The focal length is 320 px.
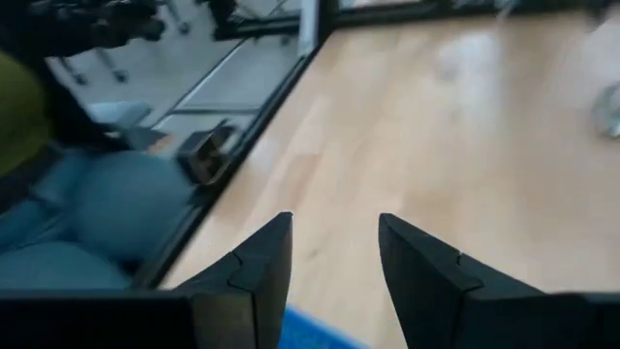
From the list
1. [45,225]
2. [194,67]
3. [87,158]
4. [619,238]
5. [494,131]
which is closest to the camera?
[619,238]

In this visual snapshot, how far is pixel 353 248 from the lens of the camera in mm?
257

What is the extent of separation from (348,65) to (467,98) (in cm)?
19.8

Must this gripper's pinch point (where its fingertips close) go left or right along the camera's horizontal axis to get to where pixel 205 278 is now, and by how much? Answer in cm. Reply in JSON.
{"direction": "left", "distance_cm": 3.1}

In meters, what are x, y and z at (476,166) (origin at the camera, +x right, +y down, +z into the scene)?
(0.156, -0.007, 0.292)

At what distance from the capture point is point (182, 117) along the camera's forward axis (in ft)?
7.416

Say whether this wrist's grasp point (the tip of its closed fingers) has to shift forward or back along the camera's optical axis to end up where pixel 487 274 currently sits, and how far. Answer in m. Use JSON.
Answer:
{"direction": "back", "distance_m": 0.045}

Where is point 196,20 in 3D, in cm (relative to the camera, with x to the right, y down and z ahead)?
(-146.8, -199.5, 409.4)

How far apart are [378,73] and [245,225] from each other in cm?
30.1

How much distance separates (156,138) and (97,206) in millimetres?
1736

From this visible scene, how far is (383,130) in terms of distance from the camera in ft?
1.186

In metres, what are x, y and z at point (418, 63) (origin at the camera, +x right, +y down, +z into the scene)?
(0.159, -0.160, 0.456)

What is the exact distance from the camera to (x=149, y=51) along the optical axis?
3.628 m

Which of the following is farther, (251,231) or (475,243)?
(251,231)

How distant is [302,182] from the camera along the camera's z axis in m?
0.327

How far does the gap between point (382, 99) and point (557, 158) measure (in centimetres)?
20.0

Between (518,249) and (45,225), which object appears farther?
(45,225)

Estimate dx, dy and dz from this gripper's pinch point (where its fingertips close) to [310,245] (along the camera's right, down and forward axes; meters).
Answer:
(-0.009, 0.043, 0.159)

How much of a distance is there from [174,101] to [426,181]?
8.472 ft

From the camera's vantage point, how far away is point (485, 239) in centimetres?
23.7

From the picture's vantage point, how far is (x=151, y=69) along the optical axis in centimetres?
319.5

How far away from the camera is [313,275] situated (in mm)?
247

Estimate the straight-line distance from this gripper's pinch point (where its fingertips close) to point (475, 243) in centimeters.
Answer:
17.6

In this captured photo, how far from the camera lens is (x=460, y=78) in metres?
0.405

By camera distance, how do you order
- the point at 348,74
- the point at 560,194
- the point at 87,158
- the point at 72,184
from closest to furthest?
the point at 560,194 < the point at 348,74 < the point at 72,184 < the point at 87,158

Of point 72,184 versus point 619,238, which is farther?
point 72,184

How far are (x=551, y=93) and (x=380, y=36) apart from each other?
0.297m
